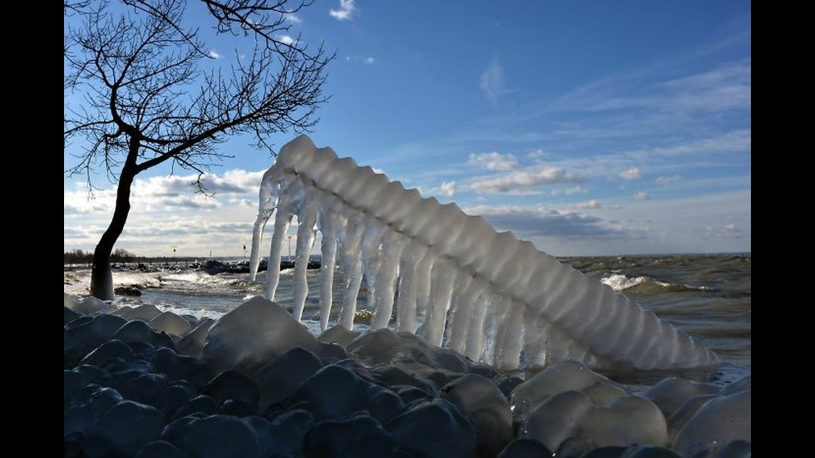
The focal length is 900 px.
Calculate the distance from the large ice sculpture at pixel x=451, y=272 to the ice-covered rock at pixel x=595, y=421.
Approx. 94 cm
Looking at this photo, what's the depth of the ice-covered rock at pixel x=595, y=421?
Approx. 293 cm
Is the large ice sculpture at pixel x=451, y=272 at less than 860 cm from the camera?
Yes
